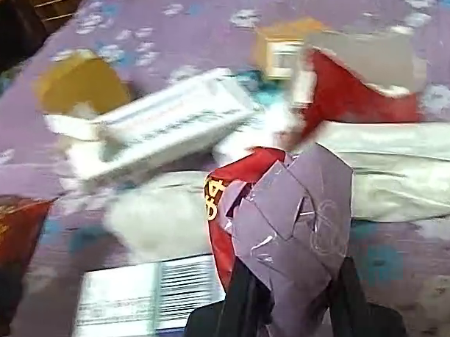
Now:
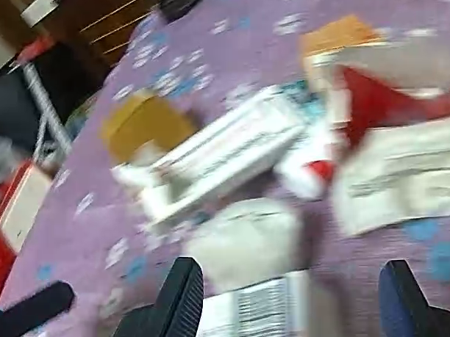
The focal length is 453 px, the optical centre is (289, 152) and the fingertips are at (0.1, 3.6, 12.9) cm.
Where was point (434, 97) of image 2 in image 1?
[401, 97]
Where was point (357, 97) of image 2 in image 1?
[322, 84]
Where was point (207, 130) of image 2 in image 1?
[150, 98]
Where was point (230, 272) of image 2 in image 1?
[155, 243]
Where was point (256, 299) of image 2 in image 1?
[183, 273]
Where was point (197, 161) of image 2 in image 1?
[136, 126]
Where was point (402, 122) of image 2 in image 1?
[358, 120]
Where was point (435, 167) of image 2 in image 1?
[383, 170]
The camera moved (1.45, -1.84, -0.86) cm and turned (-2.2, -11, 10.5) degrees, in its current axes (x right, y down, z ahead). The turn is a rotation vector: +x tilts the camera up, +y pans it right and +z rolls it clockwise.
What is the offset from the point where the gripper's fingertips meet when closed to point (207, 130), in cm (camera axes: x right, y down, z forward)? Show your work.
Same point in image 1: (150, 98)
Lens distortion: small
Corrected for the turn = (150, 98) rotated by (2.2, 11, -10.5) degrees = (231, 100)
Shift in y = 100 − 130 = -30 px
Pixels from centre = 100 − 152 = -52 px
Depth = (focal length × move down − pixels from centre × move ahead) / shift = (453 × (-1.84) − (-52) × (-0.86)) / (-30) = (-833.52 − 44.72) / (-30) = -878.24 / (-30) = 29.3 cm
Right of the camera = (x − centre x) × depth / focal length = (207 − 289) × 29.3 / 453 = -5.3 cm
Down from the camera = (y − centre y) × depth / focal length = (130 − 152) × 29.3 / 453 = -1.4 cm
Offset = (right, down, depth) − fingertips = (-5.3, -1.4, 29.3) − (0.1, 3.6, 12.9) = (-5.4, -5.0, 16.4) cm
Is that point where the fingertips would close? no
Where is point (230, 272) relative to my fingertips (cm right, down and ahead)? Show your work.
Same point in image 1: (155, 243)
Lens distortion: small
Corrected for the turn = (155, 243) rotated by (2.2, 11, -10.5) degrees = (262, 237)
Shift in y = 237 − 272 = -35 px
Pixels from centre = 237 − 152 = 85 px
Depth = (focal length × move down − pixels from centre × move ahead) / shift = (453 × (-1.84) − 85 × (-0.86)) / (-35) = (-833.52 − (-73.1)) / (-35) = -760.42 / (-35) = 21.7 cm
Right of the camera ≈ -2.9 cm
Down from the camera ≈ 5.9 cm
Offset = (right, down, depth) − fingertips = (-2.9, 5.9, 21.7) − (0.1, 3.6, 12.9) = (-3.0, 2.3, 8.8) cm
Is that point where the fingertips would close? no
